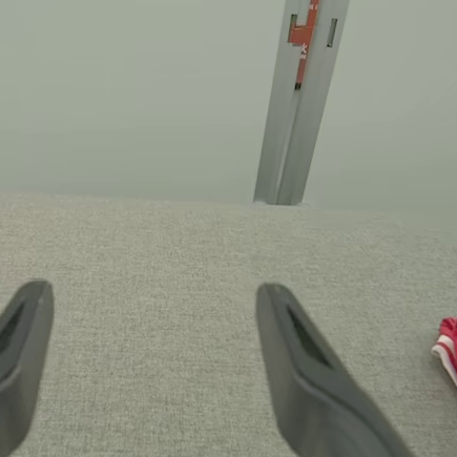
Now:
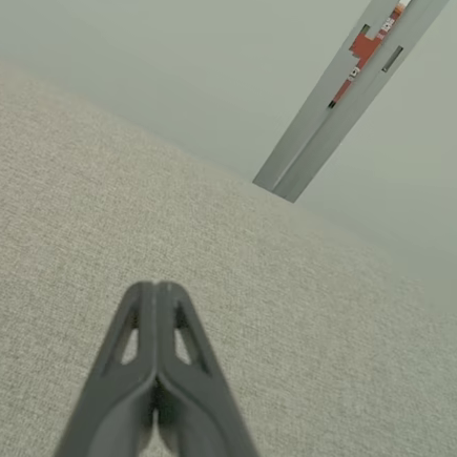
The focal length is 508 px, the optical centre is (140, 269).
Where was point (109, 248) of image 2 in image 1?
[103, 326]
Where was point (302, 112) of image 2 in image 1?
[269, 115]
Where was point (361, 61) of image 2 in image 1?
[305, 45]
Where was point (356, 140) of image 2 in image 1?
[332, 117]
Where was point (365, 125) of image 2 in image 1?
[334, 101]
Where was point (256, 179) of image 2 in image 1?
[255, 191]
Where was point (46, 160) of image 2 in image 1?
[28, 267]
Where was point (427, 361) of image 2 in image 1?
out of view
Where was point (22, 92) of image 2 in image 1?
out of view
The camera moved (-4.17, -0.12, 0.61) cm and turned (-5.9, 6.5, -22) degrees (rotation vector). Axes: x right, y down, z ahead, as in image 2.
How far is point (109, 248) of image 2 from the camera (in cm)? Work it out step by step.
In image 1: (103, 326)
Lens distortion: small
With the camera's turn undone = (103, 326) rotated by (5.9, -6.5, 22) degrees = (37, 246)
Disparity in x = 37 - 109 = -72 px
Pixels from centre = 37 - 140 = -103 px
Depth = (focal length * move right - pixels from centre * move ahead) / disparity = (508 * (-4.17) - (-103) * 0.61) / (-72) = (-2118.36 - (-62.83)) / (-72) = -2055.53 / (-72) = 28.5 cm
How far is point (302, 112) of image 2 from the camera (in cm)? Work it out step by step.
In image 1: (269, 115)
Lens distortion: small
With the camera's turn undone = (269, 115) rotated by (5.9, -6.5, 22) degrees = (271, 112)
Disparity in x = 271 - 302 = -31 px
Pixels from centre = 271 - 140 = 131 px
Depth = (focal length * move right - pixels from centre * move ahead) / disparity = (508 * (-4.17) - 131 * 0.61) / (-31) = (-2118.36 - 79.91) / (-31) = -2198.27 / (-31) = 70.9 cm
